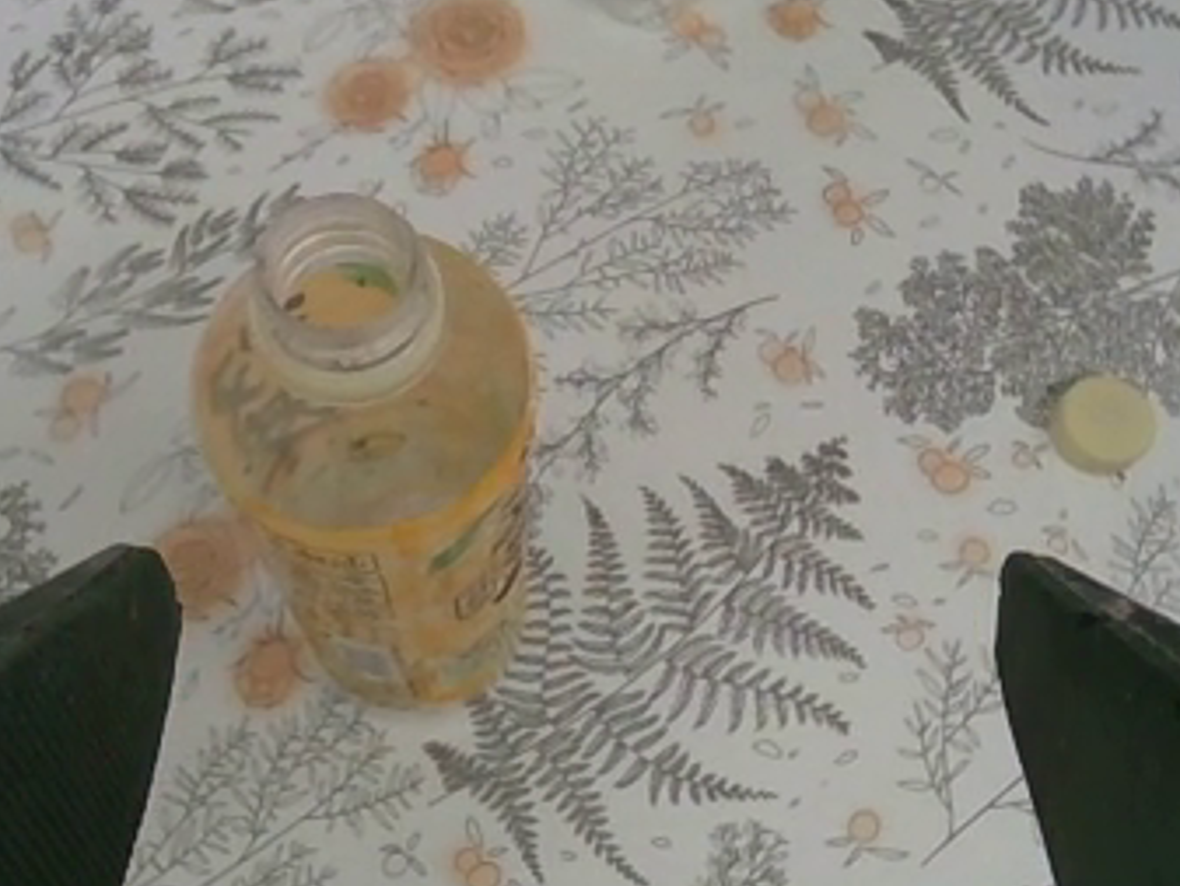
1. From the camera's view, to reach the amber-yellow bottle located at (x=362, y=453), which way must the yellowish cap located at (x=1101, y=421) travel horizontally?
Left.
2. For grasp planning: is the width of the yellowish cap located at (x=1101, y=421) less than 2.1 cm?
Nope.
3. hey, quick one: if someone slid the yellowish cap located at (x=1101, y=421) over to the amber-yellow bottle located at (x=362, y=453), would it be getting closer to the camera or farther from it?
Closer.
